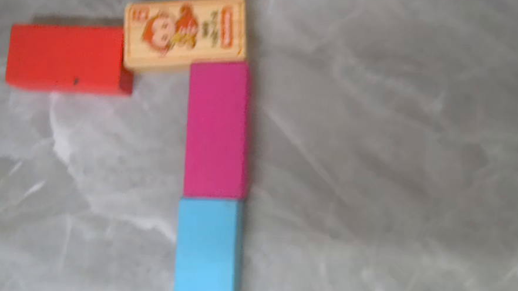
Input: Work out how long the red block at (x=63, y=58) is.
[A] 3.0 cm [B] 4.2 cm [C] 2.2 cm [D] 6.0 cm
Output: D
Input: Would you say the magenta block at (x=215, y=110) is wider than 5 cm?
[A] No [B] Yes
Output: A
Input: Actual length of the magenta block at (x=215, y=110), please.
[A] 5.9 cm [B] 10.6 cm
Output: A
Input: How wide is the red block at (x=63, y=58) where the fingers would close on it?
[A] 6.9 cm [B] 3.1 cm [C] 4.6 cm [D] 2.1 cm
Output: B
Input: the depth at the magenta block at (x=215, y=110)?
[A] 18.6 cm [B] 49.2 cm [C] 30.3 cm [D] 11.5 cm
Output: A
